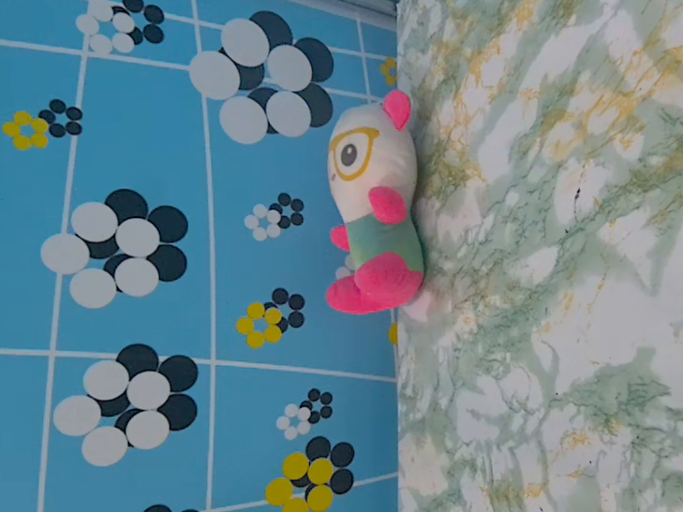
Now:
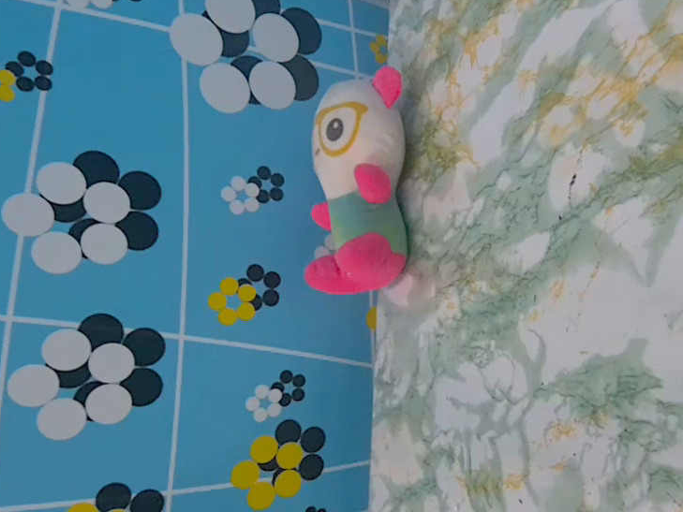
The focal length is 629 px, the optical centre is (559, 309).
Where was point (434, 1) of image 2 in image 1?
[438, 23]
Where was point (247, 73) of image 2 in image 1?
[264, 104]
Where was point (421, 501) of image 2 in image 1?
[447, 511]
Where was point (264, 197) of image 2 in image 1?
[285, 222]
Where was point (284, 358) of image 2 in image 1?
[311, 377]
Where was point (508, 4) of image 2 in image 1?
[508, 24]
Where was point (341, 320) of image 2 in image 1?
[364, 338]
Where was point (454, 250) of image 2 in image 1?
[468, 266]
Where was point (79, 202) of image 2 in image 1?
[111, 239]
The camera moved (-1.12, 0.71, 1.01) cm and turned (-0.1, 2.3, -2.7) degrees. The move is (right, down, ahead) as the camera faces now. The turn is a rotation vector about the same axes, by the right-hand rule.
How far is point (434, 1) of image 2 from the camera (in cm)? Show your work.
Same point in image 1: (438, 23)
Lens distortion: small, but non-square pixels can throw off triangulation
Depth by eye ≈ 60.1 cm
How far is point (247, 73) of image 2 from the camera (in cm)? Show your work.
Same point in image 1: (264, 104)
Lens distortion: small, but non-square pixels can throw off triangulation
Depth by eye ≈ 66.3 cm
